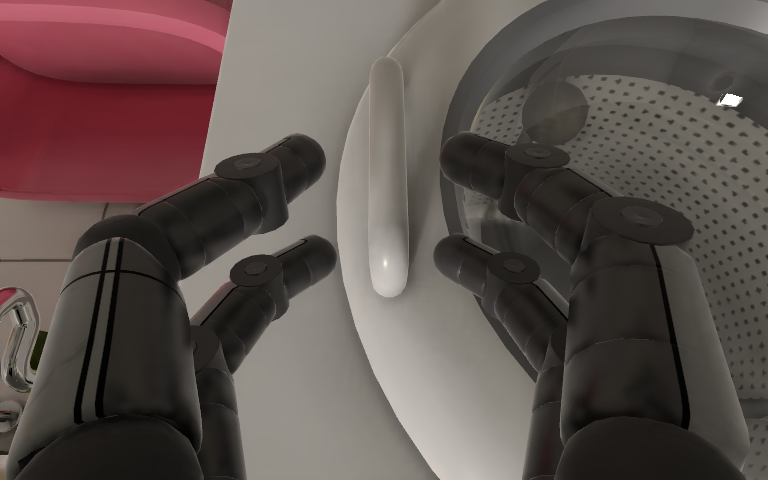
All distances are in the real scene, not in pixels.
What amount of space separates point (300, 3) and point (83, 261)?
30.8cm

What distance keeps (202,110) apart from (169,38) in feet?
0.414

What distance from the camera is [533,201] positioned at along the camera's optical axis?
0.095 m

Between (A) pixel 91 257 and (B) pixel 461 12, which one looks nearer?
(A) pixel 91 257

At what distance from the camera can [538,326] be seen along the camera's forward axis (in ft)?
0.353

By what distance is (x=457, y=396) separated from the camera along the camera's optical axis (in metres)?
0.165

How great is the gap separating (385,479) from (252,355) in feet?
0.294

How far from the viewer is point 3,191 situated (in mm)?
705

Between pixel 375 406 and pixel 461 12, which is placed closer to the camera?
pixel 375 406

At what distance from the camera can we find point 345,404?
0.203 meters

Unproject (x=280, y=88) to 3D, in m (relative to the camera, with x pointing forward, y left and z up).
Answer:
(0.282, 0.072, 0.105)

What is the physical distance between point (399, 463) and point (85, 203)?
2.937ft

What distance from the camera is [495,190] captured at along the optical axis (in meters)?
0.110

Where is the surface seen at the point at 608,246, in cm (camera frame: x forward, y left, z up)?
(7.1, -3.9, -0.1)

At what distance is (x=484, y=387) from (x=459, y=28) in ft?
0.661

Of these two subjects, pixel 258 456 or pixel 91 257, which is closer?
pixel 91 257

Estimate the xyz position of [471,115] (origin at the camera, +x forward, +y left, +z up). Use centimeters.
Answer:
(23.7, -5.1, 7.3)

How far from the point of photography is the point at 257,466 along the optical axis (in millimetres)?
193

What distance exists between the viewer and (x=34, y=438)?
43 millimetres

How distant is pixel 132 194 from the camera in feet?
2.371

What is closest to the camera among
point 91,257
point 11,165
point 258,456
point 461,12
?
point 91,257

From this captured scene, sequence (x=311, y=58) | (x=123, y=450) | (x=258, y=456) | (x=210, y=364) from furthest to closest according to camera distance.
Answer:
(x=311, y=58) > (x=258, y=456) > (x=210, y=364) > (x=123, y=450)

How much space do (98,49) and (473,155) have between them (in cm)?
86.2
